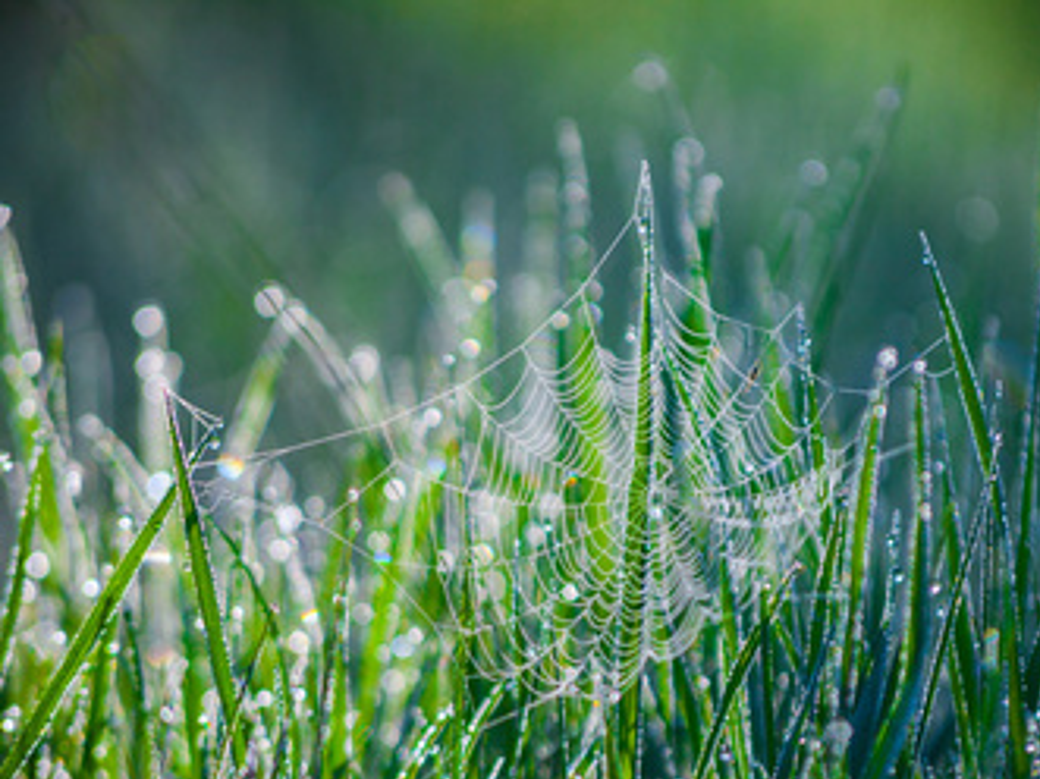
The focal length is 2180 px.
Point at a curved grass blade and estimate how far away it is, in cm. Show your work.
Pixel: (205, 585)
Edge pixels: (168, 400), (243, 764)
Size in the image = sqrt((243 - 168)**2 + (764 - 400)**2) = 372 px
True size ~ 4.4 cm
Depth = focal length * true size / size in the image = 2180 * 4.4 / 372 = 25.8 cm
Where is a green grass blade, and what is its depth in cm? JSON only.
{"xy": [633, 541], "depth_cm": 27.9}
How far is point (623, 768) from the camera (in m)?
0.270
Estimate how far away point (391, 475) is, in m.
0.338
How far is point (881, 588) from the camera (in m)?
0.288
